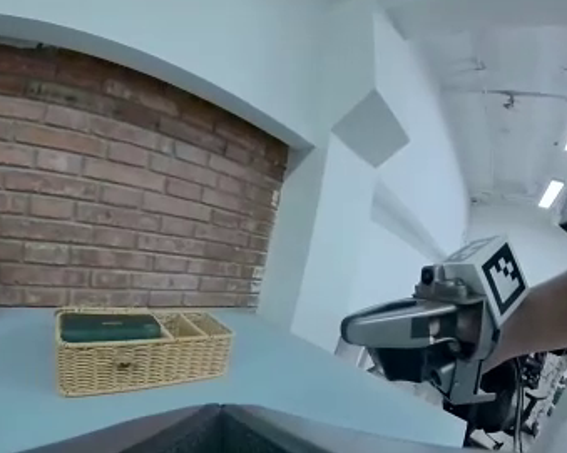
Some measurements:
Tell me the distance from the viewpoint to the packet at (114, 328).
309 millimeters
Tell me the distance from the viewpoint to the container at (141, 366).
299 millimeters
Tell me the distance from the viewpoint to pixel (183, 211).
743 millimeters
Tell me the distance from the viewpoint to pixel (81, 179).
517 millimeters
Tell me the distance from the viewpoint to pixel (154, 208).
674 millimeters
